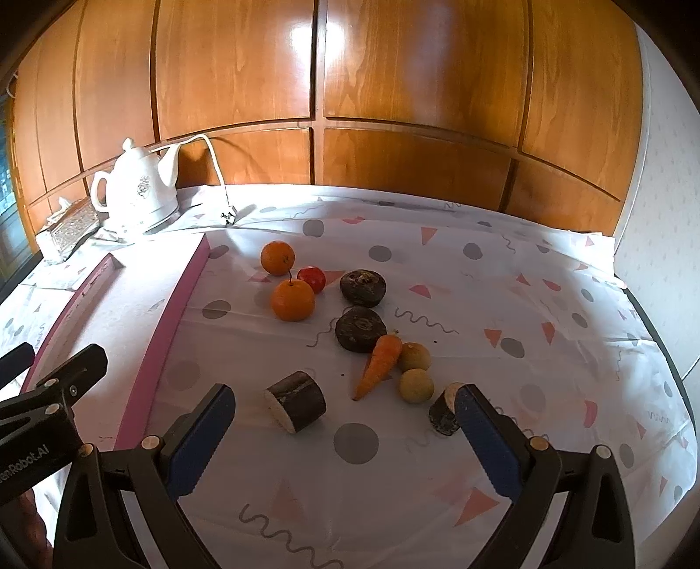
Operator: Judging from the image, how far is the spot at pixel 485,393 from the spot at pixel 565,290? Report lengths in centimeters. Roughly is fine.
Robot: 28 cm.
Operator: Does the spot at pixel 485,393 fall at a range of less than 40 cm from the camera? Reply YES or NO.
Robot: YES.
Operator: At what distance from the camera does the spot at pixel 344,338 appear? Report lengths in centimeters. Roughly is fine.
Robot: 22 cm.
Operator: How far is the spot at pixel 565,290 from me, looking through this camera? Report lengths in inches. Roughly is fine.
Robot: 13 in.
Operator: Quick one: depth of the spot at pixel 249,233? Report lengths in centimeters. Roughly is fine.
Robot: 35 cm.
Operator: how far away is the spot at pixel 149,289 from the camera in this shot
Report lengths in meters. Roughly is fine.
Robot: 0.27 m.
